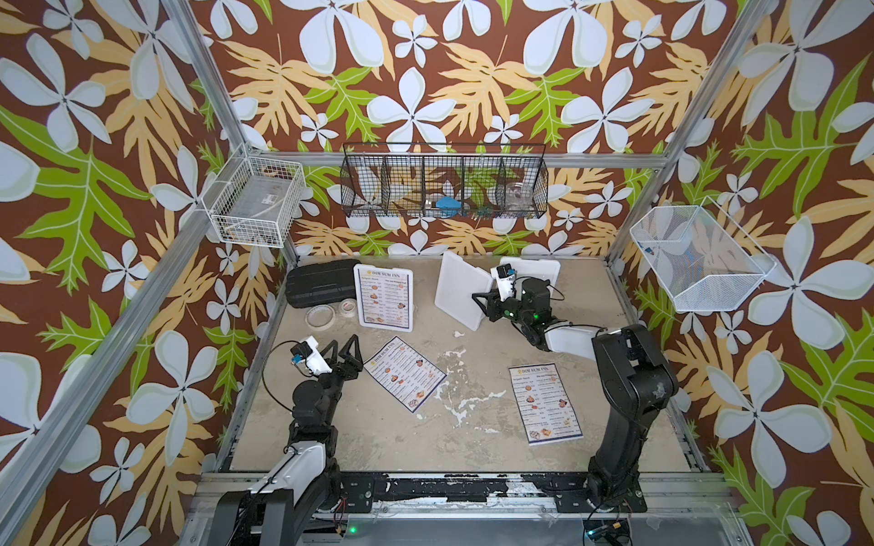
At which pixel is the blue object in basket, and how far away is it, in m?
(448, 206), 0.958 m
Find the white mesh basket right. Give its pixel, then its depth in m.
(701, 260), 0.841 m
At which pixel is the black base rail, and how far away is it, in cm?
(354, 492), 75.5 cm
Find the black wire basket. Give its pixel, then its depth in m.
(386, 179), 0.985 m
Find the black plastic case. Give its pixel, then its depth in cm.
(308, 285), 106.8 cm
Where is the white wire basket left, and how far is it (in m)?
(254, 200), 0.863 m
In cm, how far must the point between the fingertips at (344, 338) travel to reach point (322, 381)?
12.8
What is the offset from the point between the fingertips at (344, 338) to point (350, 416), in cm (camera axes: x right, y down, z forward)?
-0.2, 21.7, 6.5
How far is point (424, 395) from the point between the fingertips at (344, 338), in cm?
26.8
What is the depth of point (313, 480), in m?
0.590
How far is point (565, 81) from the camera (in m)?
0.807
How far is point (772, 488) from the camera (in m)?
0.661
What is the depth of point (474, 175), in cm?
97.4
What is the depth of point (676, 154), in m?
0.920
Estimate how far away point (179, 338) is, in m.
0.720
